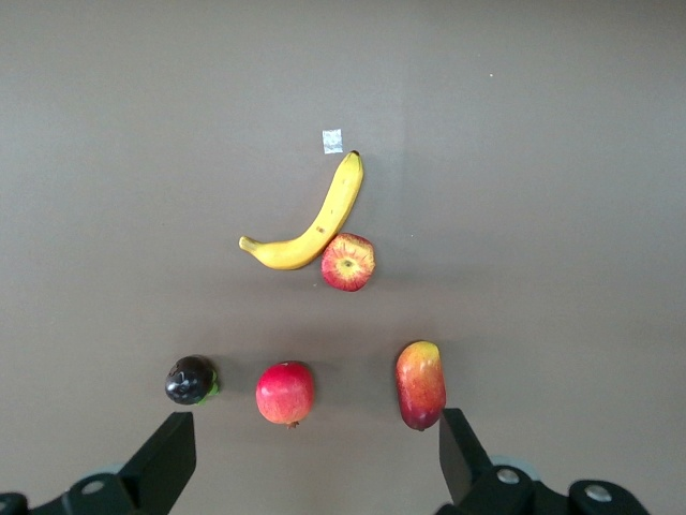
Tell me: right or left, which direction moves the gripper away from the red apple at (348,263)? left
Considering the location of the banana at (289,254), what displacement along the camera's left/right, up/down and forward/back would the red apple at (348,263) need to reach it? Use mm. left by 74, then up by 11, then forward by 28
